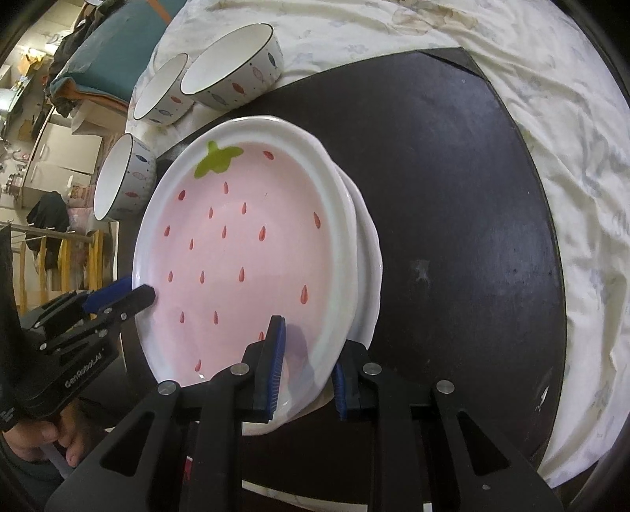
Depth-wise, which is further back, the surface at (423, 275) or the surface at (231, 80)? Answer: The surface at (231, 80).
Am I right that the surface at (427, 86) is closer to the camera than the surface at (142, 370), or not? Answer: Yes.
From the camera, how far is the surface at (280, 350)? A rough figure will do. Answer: 10 cm.
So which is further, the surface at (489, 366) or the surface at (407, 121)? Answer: The surface at (407, 121).
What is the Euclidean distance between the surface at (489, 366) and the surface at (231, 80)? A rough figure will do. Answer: 29 cm.
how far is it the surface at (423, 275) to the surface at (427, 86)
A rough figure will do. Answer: 15 cm.
